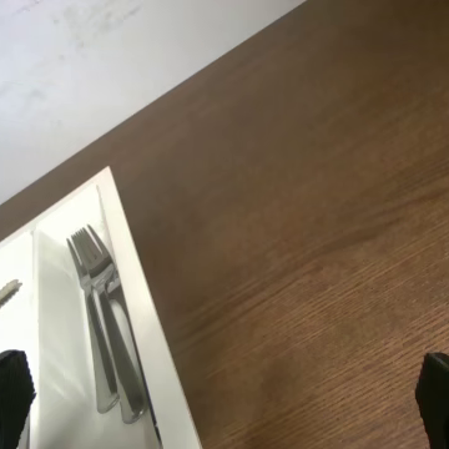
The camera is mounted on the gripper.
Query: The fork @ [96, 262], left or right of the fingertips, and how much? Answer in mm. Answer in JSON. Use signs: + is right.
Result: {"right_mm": -109}
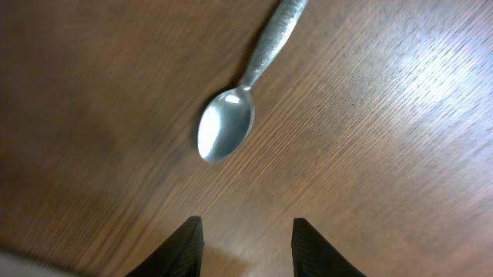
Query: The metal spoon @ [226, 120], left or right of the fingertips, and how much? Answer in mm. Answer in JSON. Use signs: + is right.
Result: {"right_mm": -11}
